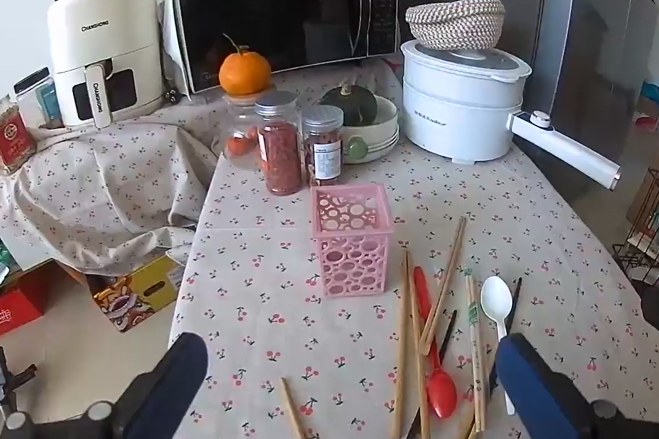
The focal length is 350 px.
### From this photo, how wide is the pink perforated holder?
roughly 7.0 cm

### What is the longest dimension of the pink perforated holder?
roughly 11.8 cm

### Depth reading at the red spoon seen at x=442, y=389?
roughly 27.9 cm

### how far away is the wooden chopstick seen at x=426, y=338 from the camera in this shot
roughly 32.4 cm

